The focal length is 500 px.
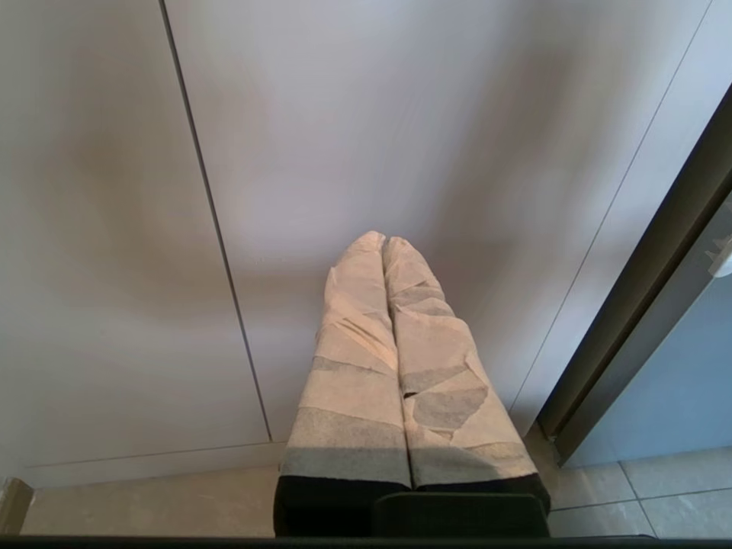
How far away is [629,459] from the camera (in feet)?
3.531

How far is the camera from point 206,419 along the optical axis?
83.6 cm

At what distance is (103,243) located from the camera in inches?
20.19

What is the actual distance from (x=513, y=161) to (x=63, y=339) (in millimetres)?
583

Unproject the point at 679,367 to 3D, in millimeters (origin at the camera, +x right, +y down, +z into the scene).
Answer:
(470, 141, 780)

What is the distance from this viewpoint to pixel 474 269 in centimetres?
66.1

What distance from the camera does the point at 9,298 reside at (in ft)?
1.783

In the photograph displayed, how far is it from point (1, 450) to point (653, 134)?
104.3cm

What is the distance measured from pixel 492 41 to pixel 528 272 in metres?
0.336

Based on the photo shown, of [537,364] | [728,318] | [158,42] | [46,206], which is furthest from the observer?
[537,364]

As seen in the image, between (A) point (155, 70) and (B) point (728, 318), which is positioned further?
(B) point (728, 318)

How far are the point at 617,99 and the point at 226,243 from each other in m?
0.427

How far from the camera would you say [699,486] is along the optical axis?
1053 millimetres

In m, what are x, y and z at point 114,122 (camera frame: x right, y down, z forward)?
(-0.219, -0.132, 0.420)

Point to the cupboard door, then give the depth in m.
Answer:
[40, 191], 0.453 m

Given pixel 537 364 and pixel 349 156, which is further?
pixel 537 364

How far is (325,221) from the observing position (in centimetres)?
55.2

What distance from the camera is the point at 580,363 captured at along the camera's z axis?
90.5cm
